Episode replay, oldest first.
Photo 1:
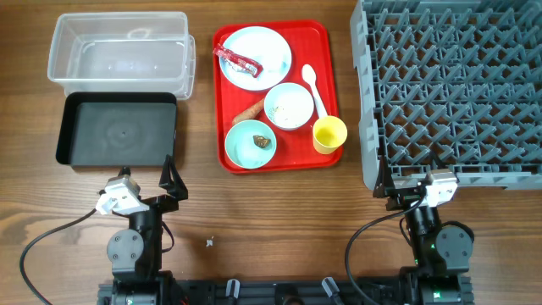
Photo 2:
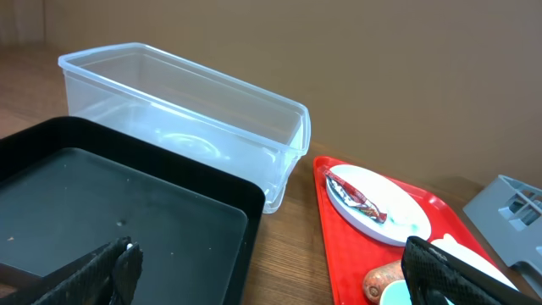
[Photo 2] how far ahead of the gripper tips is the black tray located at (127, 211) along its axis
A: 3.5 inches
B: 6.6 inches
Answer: B: 6.6 inches
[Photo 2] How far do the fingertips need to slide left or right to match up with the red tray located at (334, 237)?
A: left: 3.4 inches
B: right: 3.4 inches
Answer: B: right: 3.4 inches
